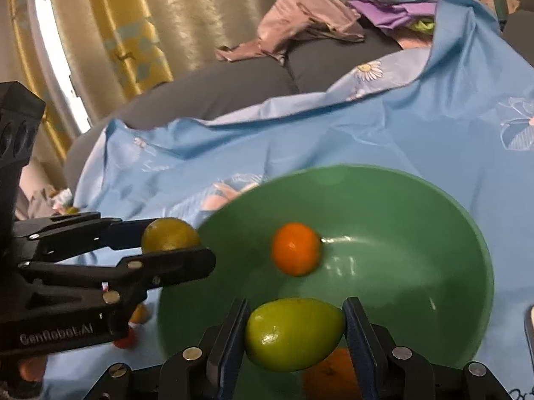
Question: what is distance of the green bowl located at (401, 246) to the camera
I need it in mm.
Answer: 208 millimeters

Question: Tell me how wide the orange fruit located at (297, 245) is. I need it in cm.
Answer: 4.2 centimeters

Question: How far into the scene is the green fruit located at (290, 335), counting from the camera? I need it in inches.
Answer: 3.7 inches

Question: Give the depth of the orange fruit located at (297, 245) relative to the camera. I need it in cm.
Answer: 21.6 centimeters

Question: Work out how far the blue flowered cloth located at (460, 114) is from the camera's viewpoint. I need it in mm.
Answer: 411 millimeters

